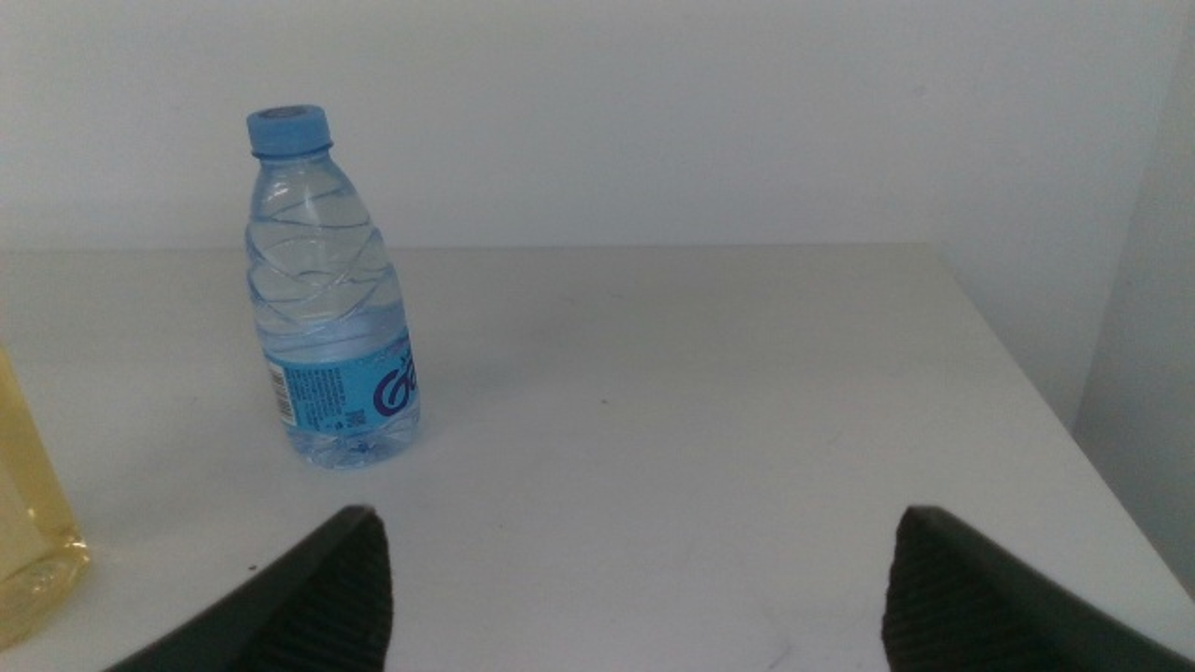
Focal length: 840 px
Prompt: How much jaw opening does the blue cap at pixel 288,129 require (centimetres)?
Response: 2.0 centimetres

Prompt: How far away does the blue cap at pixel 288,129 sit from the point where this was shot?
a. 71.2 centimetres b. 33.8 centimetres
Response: b.

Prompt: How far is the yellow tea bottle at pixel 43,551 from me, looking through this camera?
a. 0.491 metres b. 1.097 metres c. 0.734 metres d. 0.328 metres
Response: d.

